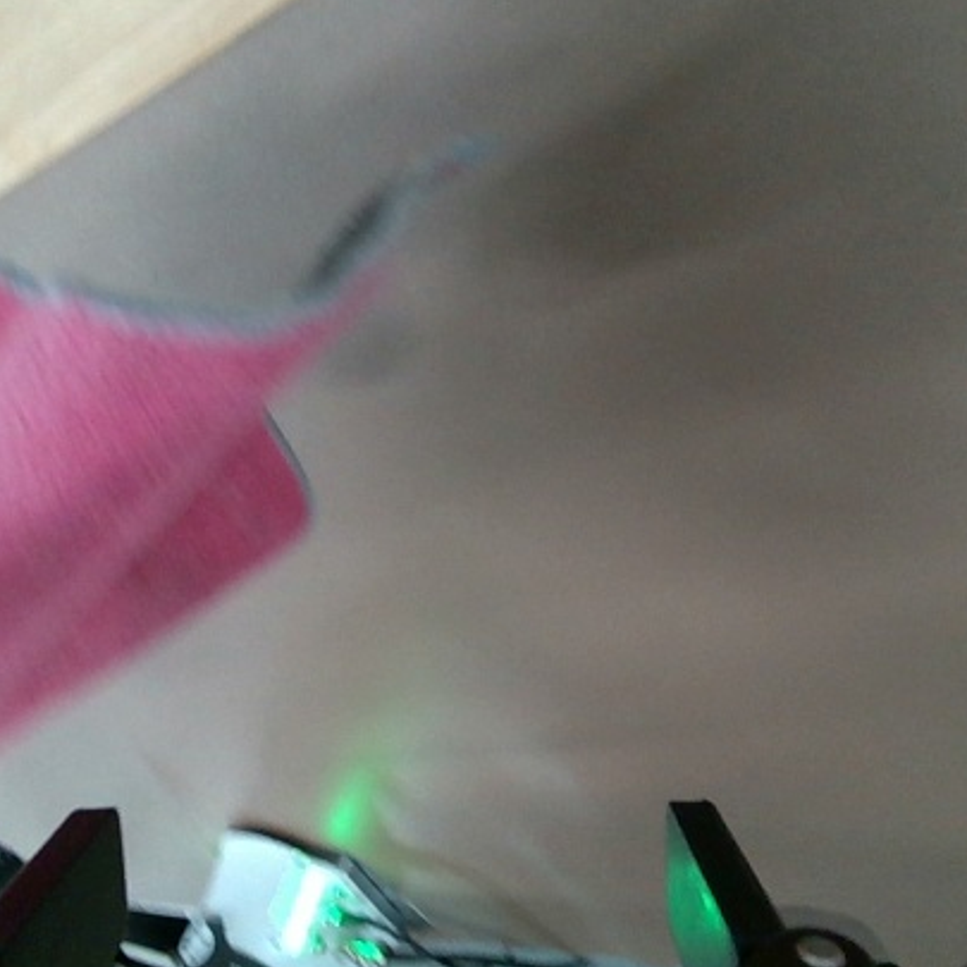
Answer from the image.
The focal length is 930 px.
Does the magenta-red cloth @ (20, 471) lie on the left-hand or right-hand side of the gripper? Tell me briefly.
In this image, the magenta-red cloth @ (20, 471) sits on the gripper's left.
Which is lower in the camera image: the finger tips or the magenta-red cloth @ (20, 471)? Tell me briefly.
In the camera image, the finger tips appear lower than the magenta-red cloth @ (20, 471).
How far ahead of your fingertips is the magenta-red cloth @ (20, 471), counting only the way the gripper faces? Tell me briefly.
To be level with the magenta-red cloth @ (20, 471), the gripper must still advance 8.6cm.
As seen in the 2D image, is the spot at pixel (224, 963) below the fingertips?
Yes.
